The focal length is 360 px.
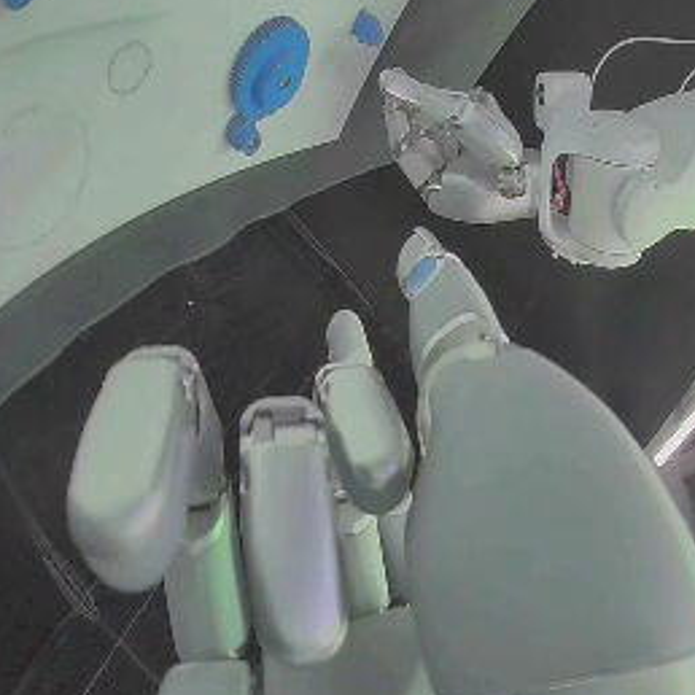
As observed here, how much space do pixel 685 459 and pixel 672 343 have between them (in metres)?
2.199

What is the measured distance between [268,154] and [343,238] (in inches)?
28.32

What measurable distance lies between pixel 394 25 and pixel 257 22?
0.566 ft

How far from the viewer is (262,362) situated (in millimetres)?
862

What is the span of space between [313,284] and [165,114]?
80.4 cm

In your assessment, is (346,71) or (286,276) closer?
(346,71)

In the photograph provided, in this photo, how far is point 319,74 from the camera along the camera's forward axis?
0.289m

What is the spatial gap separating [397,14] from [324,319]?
712mm

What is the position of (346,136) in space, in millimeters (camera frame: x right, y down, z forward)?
(-10, -202, 417)

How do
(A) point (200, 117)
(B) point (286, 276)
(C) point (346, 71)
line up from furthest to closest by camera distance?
(B) point (286, 276) → (C) point (346, 71) → (A) point (200, 117)

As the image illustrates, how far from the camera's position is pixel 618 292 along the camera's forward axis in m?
0.908

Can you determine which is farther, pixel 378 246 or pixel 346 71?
pixel 378 246

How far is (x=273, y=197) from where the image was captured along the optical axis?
0.389 meters

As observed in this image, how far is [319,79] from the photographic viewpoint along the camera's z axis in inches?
11.59

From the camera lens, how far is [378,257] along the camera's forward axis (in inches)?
40.69

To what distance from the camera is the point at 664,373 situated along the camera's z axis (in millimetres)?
905

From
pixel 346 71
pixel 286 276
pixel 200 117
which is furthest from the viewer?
pixel 286 276

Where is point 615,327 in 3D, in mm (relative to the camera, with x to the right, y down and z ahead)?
(834, -68, 934)

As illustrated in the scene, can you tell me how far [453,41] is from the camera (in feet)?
1.410

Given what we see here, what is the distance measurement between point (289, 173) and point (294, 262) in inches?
24.37

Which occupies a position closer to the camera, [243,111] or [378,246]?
[243,111]

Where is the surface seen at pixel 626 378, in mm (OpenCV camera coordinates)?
(910, 69, 955)

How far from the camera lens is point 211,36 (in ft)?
0.594
